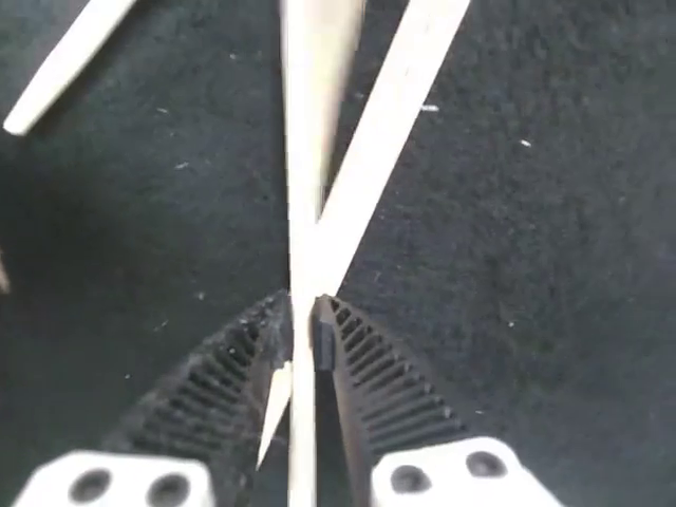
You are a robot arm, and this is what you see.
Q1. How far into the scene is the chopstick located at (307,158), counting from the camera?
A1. 111mm.

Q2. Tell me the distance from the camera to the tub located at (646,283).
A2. I can't see the tub here.

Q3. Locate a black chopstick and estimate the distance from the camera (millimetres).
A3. The camera can't see the black chopstick from here.

